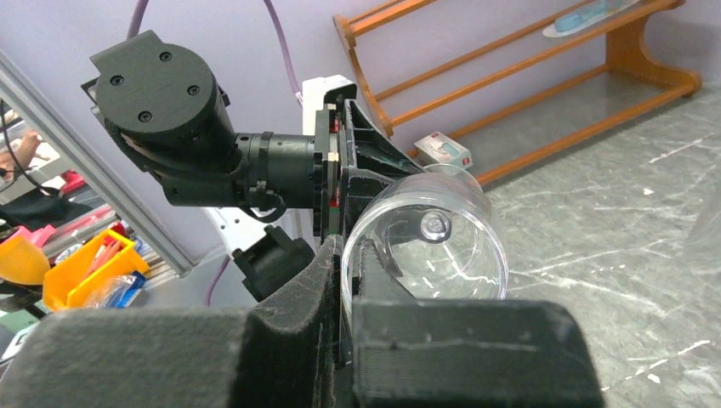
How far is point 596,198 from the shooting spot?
1.647 ft

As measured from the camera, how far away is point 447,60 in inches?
26.35

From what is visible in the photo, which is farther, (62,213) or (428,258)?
(62,213)

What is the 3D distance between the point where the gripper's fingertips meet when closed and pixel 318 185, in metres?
0.107

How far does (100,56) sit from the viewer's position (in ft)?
0.627

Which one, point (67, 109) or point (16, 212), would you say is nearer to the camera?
point (67, 109)

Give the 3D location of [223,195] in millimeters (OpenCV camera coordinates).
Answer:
(-101, -5, 259)

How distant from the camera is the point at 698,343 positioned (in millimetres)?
329

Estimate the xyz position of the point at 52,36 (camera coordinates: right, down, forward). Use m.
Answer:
(-0.452, -0.239, 0.525)

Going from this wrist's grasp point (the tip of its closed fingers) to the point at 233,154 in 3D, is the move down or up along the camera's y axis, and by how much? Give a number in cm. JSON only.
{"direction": "up", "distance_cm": 5.1}

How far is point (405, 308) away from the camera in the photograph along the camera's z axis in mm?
36

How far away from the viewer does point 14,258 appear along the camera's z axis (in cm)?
77.9

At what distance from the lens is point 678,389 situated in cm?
30.9

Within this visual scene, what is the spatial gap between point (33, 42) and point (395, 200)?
65.8cm

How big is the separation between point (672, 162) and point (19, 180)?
1115 mm

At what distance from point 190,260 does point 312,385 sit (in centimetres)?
76.2

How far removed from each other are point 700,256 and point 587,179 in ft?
0.578

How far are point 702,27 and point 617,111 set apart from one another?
7.13 inches

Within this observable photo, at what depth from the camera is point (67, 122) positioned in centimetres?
57.9

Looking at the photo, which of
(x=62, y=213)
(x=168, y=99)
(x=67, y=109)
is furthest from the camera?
(x=62, y=213)

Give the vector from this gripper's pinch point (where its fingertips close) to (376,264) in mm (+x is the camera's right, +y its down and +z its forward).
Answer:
(8, 0, -37)

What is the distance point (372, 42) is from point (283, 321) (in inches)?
24.80

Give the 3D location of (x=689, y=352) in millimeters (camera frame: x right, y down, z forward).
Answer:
(289, 134, 327)

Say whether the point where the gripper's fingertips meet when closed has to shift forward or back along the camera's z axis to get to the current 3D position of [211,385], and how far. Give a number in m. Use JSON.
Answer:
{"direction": "back", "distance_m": 0.116}

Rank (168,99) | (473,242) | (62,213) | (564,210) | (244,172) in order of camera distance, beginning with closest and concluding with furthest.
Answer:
(473,242) → (168,99) → (244,172) → (564,210) → (62,213)

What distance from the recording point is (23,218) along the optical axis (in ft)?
3.899

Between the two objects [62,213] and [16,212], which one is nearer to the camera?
[16,212]
